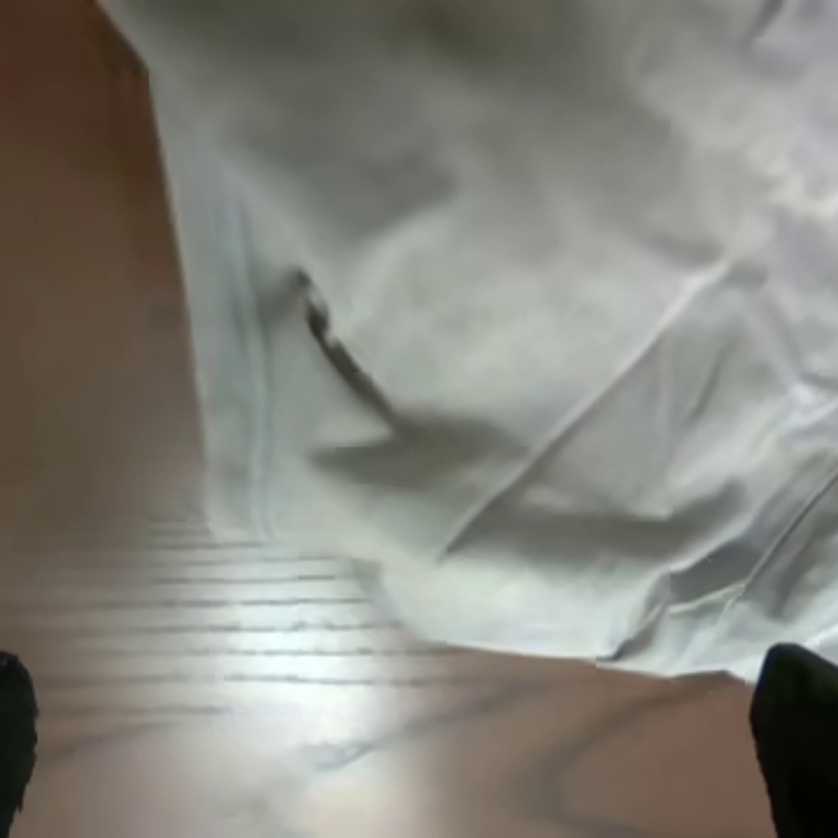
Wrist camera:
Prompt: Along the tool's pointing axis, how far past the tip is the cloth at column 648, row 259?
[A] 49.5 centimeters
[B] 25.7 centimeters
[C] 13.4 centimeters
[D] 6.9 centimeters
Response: C

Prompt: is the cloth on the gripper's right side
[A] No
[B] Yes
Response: B

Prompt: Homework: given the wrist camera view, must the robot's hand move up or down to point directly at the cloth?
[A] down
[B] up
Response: B

